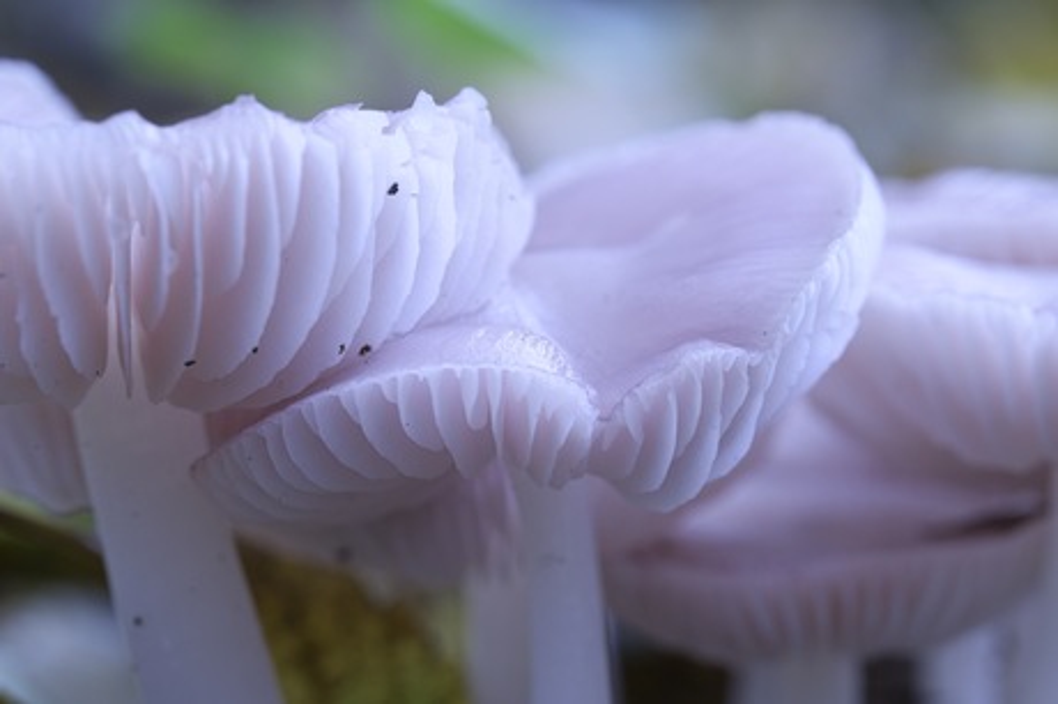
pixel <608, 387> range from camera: 11.7 centimetres.
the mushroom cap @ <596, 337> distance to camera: 12.3 centimetres.
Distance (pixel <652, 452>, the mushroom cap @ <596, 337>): 0.9 centimetres.
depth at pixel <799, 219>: 12.4 centimetres.
